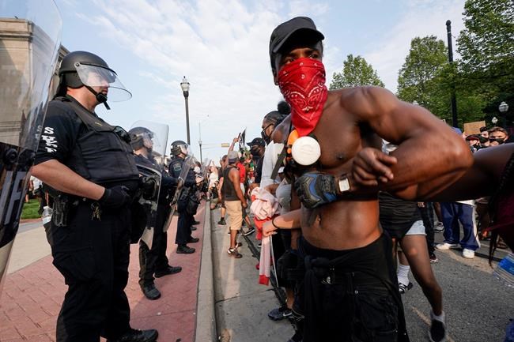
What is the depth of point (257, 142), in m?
2.935
